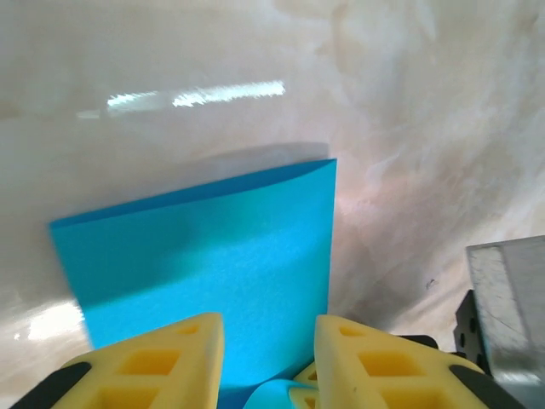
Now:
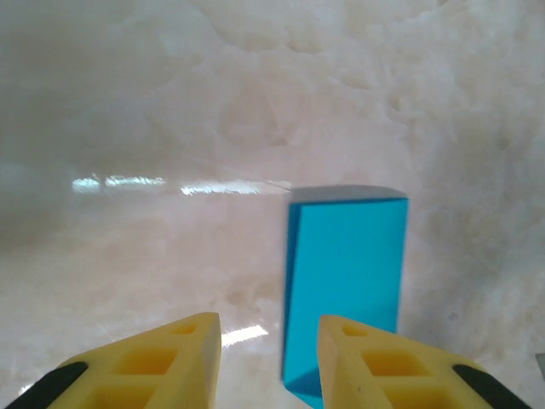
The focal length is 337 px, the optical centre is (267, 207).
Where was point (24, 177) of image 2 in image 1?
out of view
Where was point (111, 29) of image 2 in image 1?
out of view
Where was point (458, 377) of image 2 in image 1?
on the gripper
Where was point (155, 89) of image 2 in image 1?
out of view
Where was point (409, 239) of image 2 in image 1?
[349, 210]
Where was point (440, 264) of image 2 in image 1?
[409, 228]
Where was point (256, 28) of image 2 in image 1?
out of view
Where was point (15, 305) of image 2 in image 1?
out of view
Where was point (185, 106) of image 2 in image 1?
out of view
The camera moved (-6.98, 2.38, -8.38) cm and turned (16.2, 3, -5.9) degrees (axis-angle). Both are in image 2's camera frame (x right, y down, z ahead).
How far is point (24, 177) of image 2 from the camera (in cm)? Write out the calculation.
Same point in image 1: out of view, so can't triangulate
Depth by eye ≈ 10.7 cm
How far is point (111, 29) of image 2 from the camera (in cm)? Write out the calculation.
Same point in image 1: out of view, so can't triangulate
Depth by eye ≈ 11.3 cm
